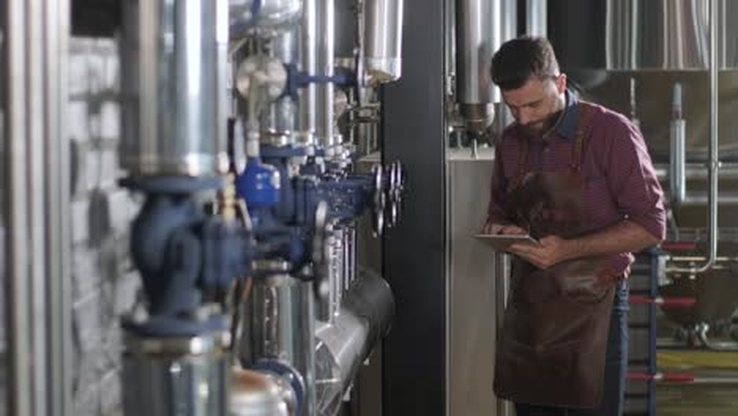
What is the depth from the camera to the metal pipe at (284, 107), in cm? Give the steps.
Edges: (281, 33), (279, 146)
Actual size across the line of sight: about 21.1 cm
Size in pixels = sqrt((281 - 279)^2 + (146 - 33)^2) = 113 px
Focal length: about 1670 px
Distance = focal length * actual size / size in pixels = 1670 * 21.1 / 113 = 311.8 cm
